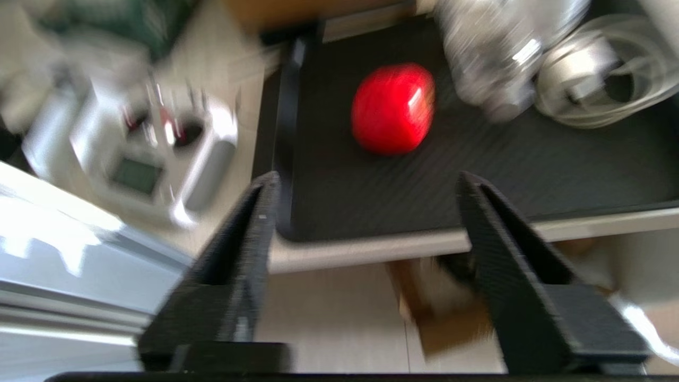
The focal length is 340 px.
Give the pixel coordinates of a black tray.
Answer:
[372, 206]

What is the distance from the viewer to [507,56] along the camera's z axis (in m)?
0.32

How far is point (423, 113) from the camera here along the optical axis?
0.33 metres

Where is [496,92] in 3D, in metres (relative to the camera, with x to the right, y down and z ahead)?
(0.158, -0.101, 0.343)

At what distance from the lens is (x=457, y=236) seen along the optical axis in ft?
1.06

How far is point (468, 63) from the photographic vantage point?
351 mm

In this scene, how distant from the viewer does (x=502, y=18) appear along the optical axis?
1.045 ft

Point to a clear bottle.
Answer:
(488, 58)

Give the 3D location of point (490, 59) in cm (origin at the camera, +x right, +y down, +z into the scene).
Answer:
(14.7, -13.0, 33.2)

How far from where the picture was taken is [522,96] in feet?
1.12

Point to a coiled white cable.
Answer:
[599, 69]

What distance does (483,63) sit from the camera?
33.9 centimetres

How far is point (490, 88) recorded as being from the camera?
34.6cm
